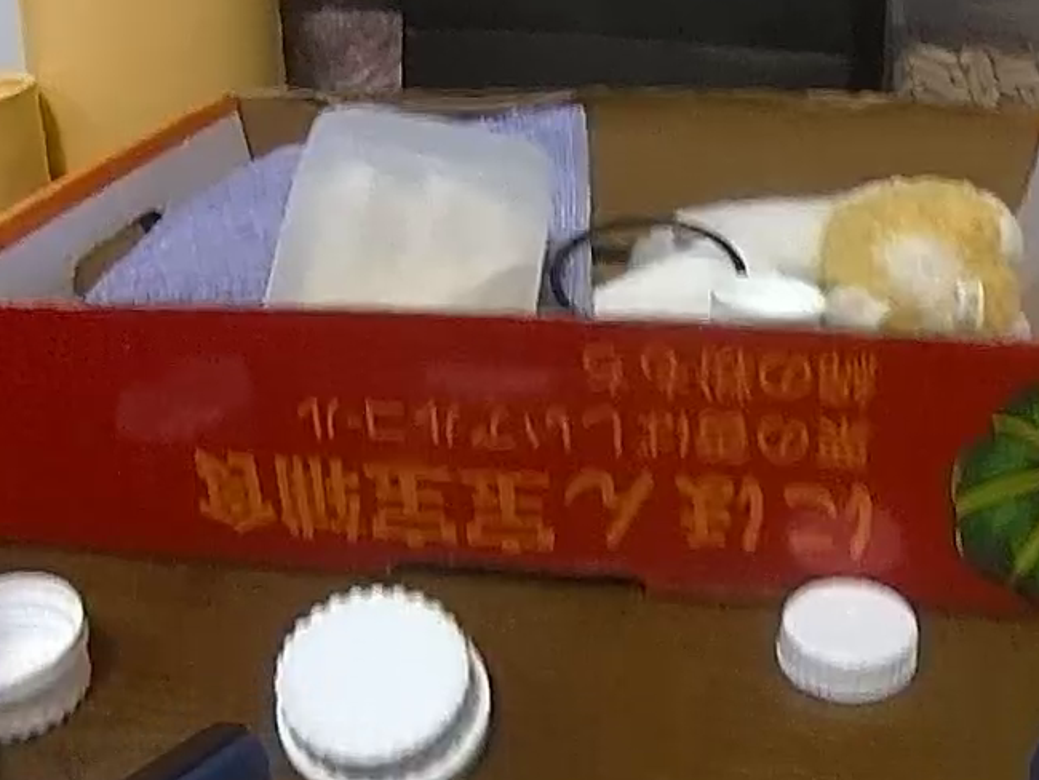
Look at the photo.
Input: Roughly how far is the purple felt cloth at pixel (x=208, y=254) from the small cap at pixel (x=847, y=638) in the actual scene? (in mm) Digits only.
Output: 198
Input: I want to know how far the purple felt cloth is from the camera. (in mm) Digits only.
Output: 309
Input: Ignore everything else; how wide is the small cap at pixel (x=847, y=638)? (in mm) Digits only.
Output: 29
